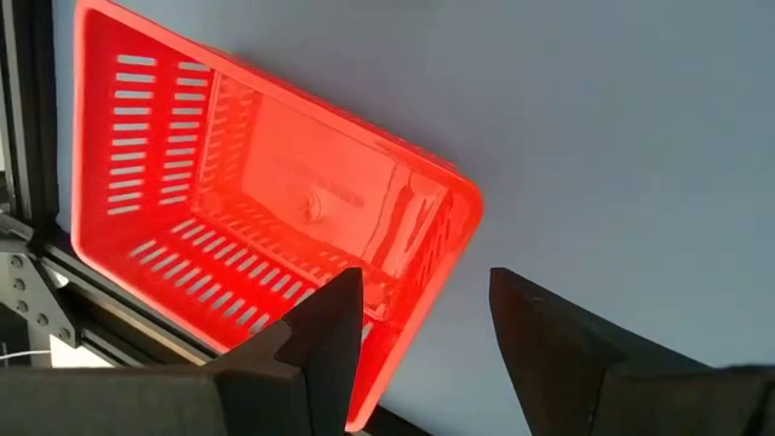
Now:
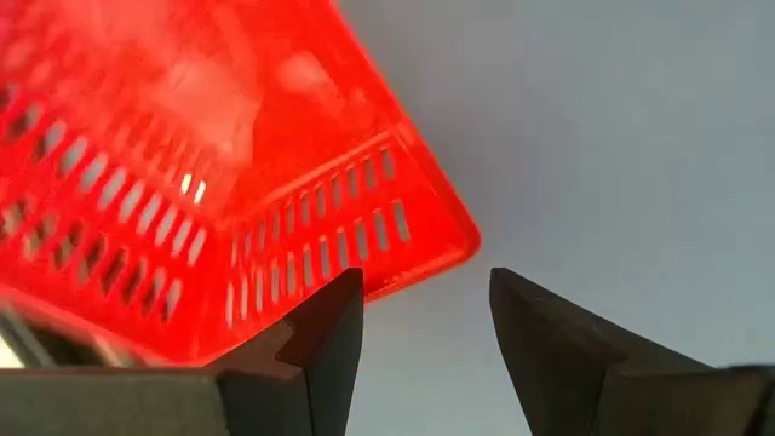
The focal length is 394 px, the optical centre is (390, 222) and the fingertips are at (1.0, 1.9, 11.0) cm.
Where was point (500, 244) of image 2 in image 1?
[504, 204]
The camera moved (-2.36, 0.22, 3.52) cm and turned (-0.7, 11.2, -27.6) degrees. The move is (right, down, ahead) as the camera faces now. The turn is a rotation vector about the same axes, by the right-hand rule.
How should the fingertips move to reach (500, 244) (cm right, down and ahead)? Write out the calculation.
Match in image 1: (504, 204)
Lens distortion: small
Corrected for the turn = (504, 204) rotated by (0.7, -11.2, 27.6) degrees = (424, 235)
Parallax in x = 424 − 500 = -76 px
Pixels from centre = 424 − 390 = 34 px
Depth = (focal length × move right − pixels from centre × move ahead) / parallax = (394 × (-2.36) − 34 × 3.52) / (-76) = (-929.84 − 119.68) / (-76) = -1049.52 / (-76) = 13.8 cm
Right of the camera = (x − centre x) × depth / focal length = (500 − 390) × 13.8 / 394 = 3.9 cm
Down from the camera = (y − centre y) × depth / focal length = (244 − 222) × 13.8 / 394 = 0.8 cm
From the fingertips = (right, down, depth) − fingertips = (3.9, 0.8, 13.8) − (1.0, 1.9, 11.0) = (2.9, -1.1, 2.8) cm
Would the fingertips close on that exact spot? no
